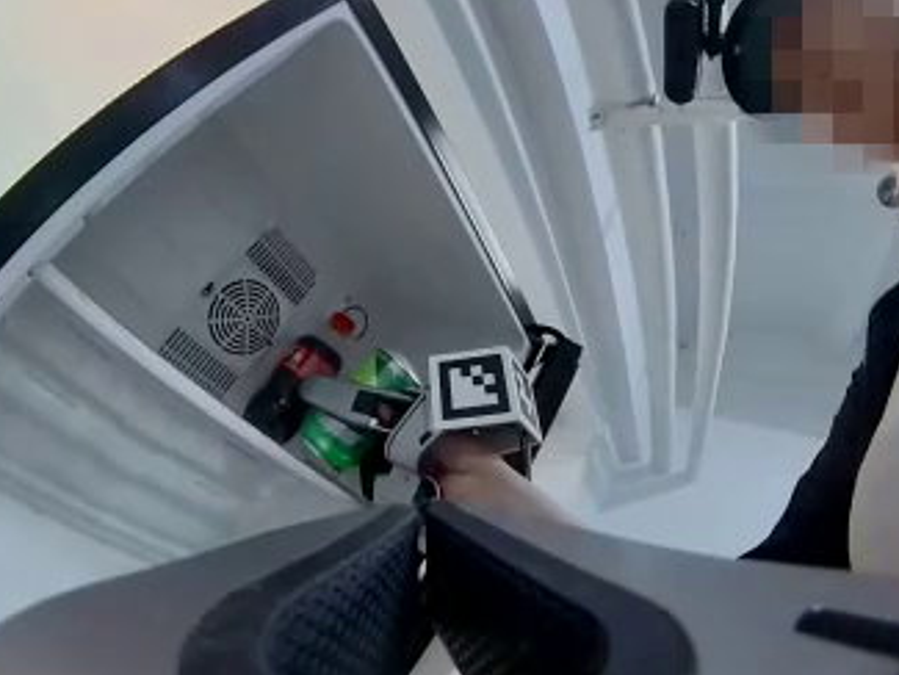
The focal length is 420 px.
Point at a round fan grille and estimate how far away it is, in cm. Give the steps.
Location: (244, 316)
Edge pixels: (215, 343), (270, 288)
Span in pixels = sqrt((270 - 215)**2 + (343 - 288)**2) = 78 px
Real span ~ 8.1 cm
Distance from the camera = focal length * real span / span in pixels = 420 * 8.1 / 78 = 43.6 cm
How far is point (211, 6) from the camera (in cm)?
77.2
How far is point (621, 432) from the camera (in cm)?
229.3
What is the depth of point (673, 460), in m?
2.201
